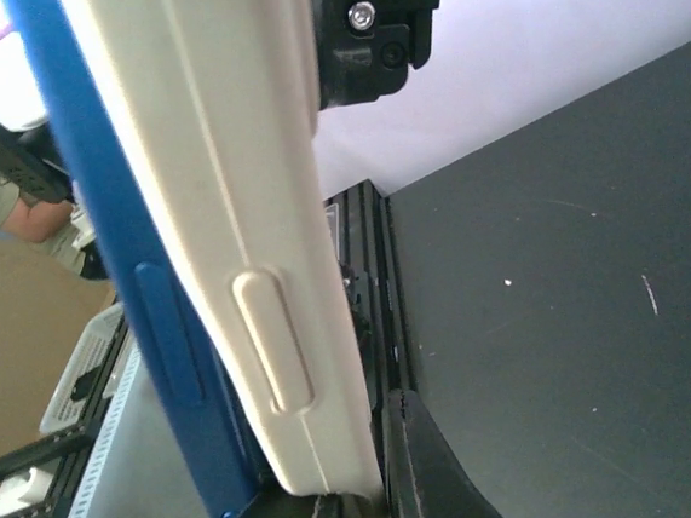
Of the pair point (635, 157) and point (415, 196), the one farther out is point (415, 196).
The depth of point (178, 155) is 4.3 centimetres.
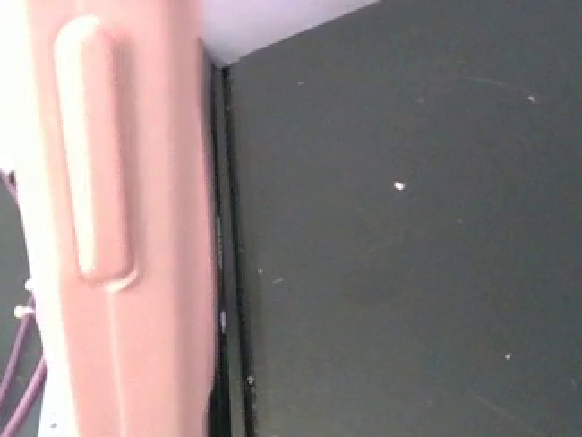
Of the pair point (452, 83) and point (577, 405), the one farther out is point (452, 83).
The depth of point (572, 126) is 48.7 centimetres.
